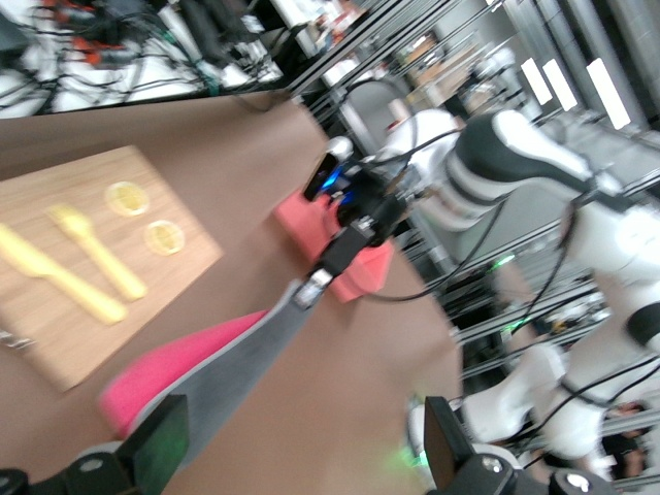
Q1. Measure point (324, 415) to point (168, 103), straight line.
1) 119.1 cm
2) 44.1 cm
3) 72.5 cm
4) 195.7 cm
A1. 3

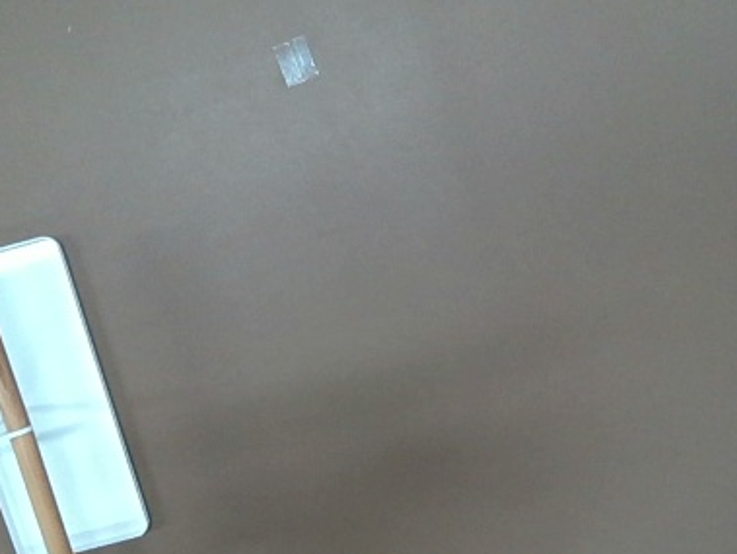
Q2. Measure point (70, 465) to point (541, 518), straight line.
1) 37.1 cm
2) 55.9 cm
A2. 1

